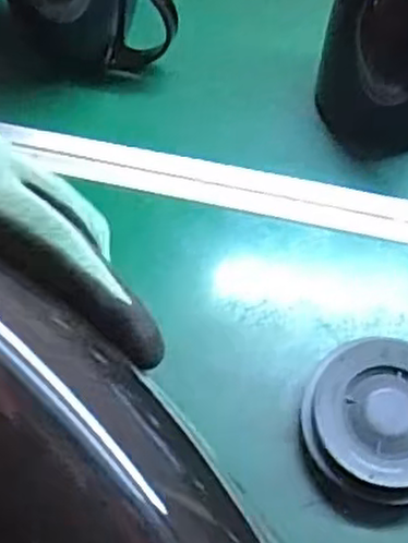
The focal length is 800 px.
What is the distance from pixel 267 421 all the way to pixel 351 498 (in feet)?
0.262

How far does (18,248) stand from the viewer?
0.822 feet

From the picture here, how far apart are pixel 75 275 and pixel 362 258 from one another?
0.445 m

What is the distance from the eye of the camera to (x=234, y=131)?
75.4cm

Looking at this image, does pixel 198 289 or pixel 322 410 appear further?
pixel 198 289

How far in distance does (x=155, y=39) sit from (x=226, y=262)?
0.247 metres

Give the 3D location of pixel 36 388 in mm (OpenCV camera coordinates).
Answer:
(-49, 34, 243)

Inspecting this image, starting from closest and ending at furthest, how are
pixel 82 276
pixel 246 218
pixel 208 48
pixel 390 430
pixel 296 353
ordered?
pixel 82 276, pixel 390 430, pixel 296 353, pixel 246 218, pixel 208 48

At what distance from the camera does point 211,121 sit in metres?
0.755

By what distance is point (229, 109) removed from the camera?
29.78 inches

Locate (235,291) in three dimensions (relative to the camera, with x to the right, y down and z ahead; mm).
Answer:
(26, 16, 661)

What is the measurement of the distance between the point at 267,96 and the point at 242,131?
0.140ft

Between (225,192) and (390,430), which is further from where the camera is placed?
(225,192)

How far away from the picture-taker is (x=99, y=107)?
767 mm

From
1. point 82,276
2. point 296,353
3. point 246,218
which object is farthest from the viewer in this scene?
point 246,218

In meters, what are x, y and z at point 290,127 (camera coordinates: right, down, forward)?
(0.082, -0.138, 0.750)

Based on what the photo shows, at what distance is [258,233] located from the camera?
689 millimetres

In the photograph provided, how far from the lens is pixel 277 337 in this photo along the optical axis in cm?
64.2

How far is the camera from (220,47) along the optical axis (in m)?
0.791

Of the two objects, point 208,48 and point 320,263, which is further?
point 208,48

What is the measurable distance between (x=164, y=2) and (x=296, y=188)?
207mm

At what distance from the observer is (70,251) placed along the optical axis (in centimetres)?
25.8

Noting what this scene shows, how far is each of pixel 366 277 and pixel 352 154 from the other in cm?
14.0
